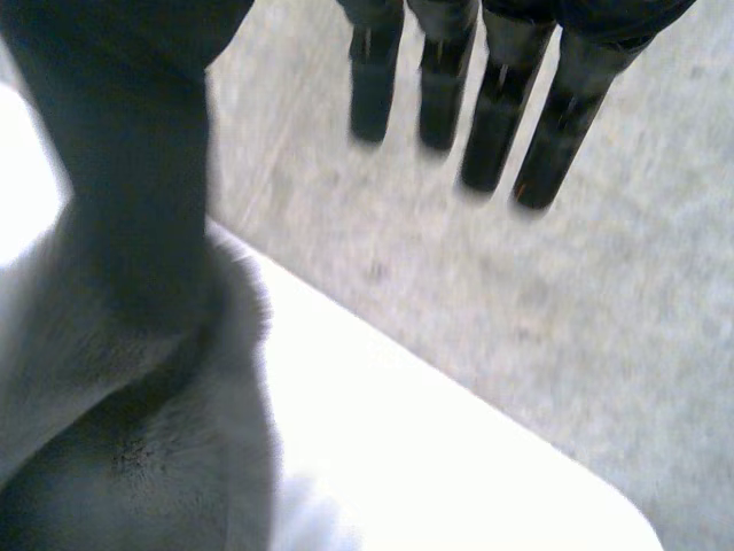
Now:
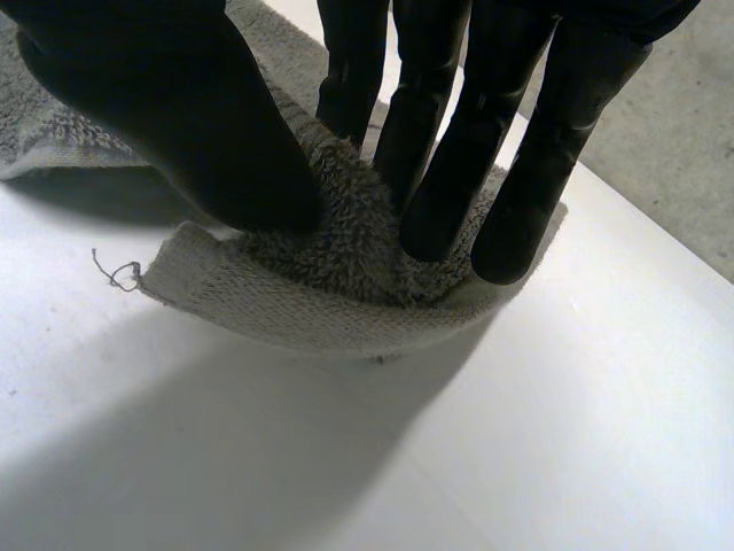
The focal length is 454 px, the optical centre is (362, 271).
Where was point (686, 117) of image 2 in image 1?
[481, 307]
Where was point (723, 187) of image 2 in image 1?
[524, 365]
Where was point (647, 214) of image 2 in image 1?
[471, 392]
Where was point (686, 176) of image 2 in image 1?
[494, 357]
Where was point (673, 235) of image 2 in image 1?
[498, 410]
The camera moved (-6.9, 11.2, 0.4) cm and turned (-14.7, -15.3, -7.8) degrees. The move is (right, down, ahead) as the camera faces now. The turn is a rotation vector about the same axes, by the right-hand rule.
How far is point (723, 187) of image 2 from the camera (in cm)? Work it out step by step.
Match in image 1: (524, 365)
Lens distortion: small
Corrected for the turn = (524, 365) rotated by (14.7, 15.3, 7.8) degrees = (663, 284)
Shift in y = 284 - 187 = 97 px
Pixels from centre = 284 - 271 = 13 px
Depth = (focal length * move down - pixels from centre * move ahead) / shift = (454 * 11.2 - 13 * 0.4) / 97 = (5084.8 - 5.2) / 97 = 5079.6 / 97 = 52.4 cm
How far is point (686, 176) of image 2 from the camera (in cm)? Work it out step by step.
Match in image 1: (494, 357)
Lens distortion: small
Corrected for the turn = (494, 357) rotated by (14.7, 15.3, 7.8) degrees = (629, 270)
Shift in y = 270 - 176 = 94 px
Pixels from centre = 270 - 271 = -1 px
Depth = (focal length * move down - pixels from centre * move ahead) / shift = (454 * 11.2 - (-1) * 0.4) / 94 = (5084.8 - (-0.4)) / 94 = 5085.2 / 94 = 54.1 cm
